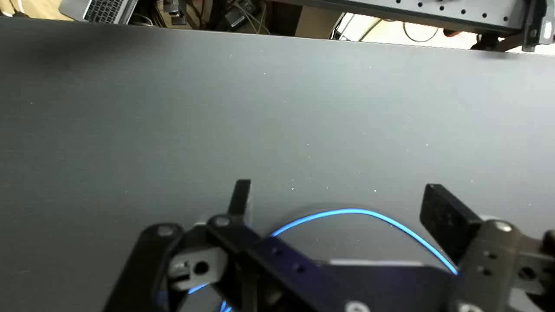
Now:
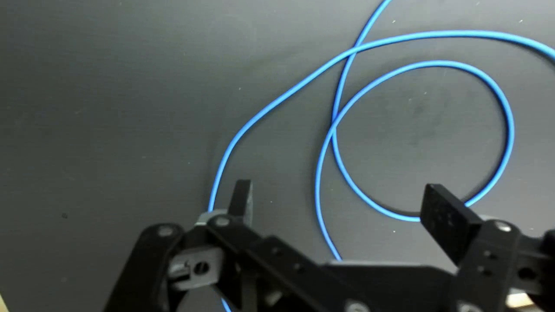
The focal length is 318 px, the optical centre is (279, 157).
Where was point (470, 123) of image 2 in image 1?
out of view
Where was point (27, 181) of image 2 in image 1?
out of view
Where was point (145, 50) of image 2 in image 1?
[87, 238]
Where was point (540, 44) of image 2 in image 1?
hidden
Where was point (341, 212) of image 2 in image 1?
out of view
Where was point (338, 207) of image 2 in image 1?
out of view
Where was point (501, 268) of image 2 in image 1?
on the gripper
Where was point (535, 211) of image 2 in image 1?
out of view
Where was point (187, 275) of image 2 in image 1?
on the gripper
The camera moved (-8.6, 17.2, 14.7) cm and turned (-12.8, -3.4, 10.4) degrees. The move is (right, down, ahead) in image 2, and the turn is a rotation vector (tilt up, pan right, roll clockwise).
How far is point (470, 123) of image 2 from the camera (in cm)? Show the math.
In image 1: out of view, so can't triangulate
Depth ≈ 37.8 cm
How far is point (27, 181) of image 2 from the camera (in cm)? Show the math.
In image 1: out of view, so can't triangulate
Depth ≈ 39.0 cm
